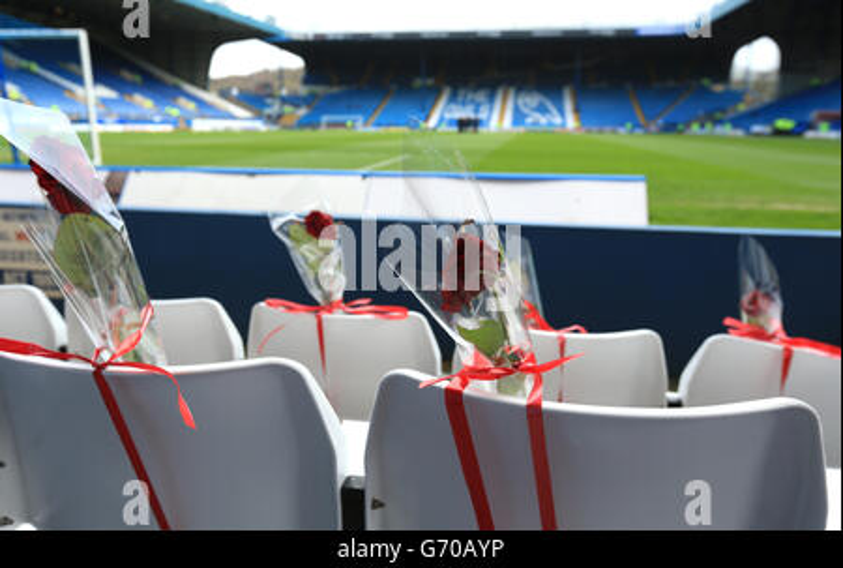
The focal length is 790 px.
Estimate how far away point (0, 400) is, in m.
0.920
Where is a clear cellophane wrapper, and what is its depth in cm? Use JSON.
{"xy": [461, 261], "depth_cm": 74.8}
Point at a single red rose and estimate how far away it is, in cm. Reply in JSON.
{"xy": [467, 272], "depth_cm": 75.4}
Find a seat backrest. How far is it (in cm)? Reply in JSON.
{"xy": [594, 463], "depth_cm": 69.3}
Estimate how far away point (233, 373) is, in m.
0.831
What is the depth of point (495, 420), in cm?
70.1
